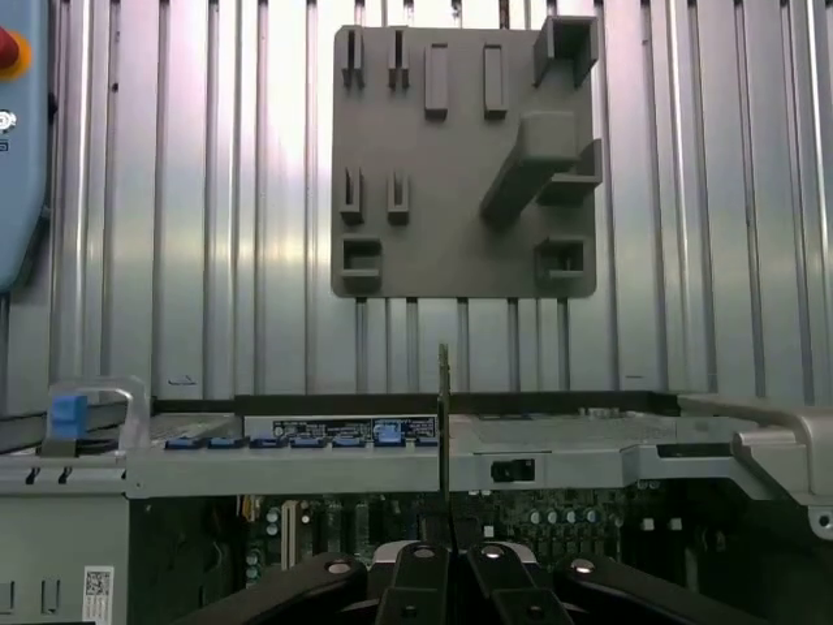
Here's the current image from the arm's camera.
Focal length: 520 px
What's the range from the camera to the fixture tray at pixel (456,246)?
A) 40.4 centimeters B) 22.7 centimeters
A
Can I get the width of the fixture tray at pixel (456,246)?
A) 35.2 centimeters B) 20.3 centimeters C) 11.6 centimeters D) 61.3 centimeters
B
